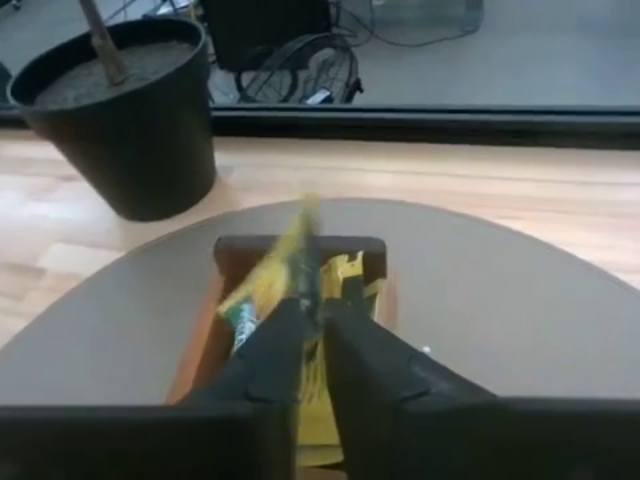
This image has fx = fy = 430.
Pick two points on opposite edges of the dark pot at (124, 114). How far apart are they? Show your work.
True size ~ 9.9 cm
Opposite edges: (38, 132), (209, 113)
Size in the image = sqrt((209 - 38)**2 + (132 - 113)**2) = 172 px
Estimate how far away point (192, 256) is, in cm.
27.1
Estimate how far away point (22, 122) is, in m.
0.430
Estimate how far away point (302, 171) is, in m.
0.315
